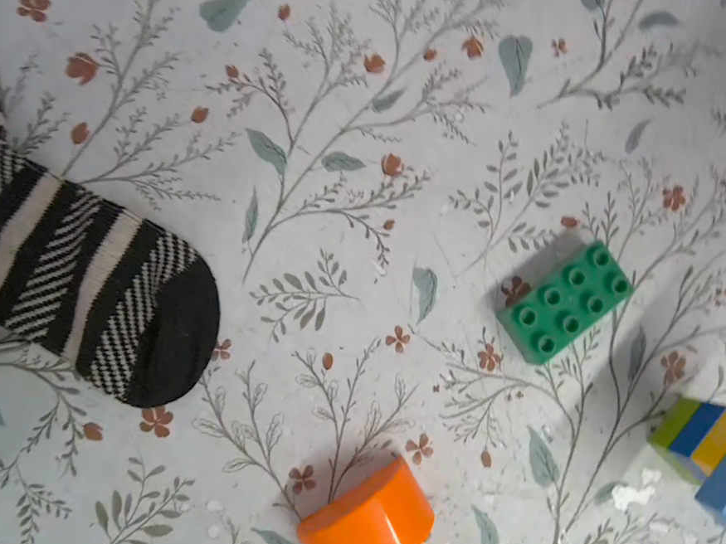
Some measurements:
If I'm looking through this camera, how far away is the point at (708, 72)?
[a] 31 cm
[b] 129 cm
[c] 63 cm
a
In this picture, how far from the camera is the point at (444, 201)?
[a] 14 cm
[b] 64 cm
[c] 30 cm
c
Now find how far the point at (412, 299) is from the point at (451, 72).
[a] 49 cm
[b] 6 cm
[c] 24 cm
[d] 12 cm
d
camera to the point at (412, 299) distance pls
[a] 29 cm
[b] 13 cm
[c] 20 cm
a
Is it more than 16 cm from the camera to the point at (596, 131)?
[a] No
[b] Yes
b
Estimate the camera's range to the point at (266, 83).
[a] 16 cm
[b] 30 cm
b
How far away from the viewer does the point at (451, 72) sit?
[a] 53 cm
[b] 30 cm
b
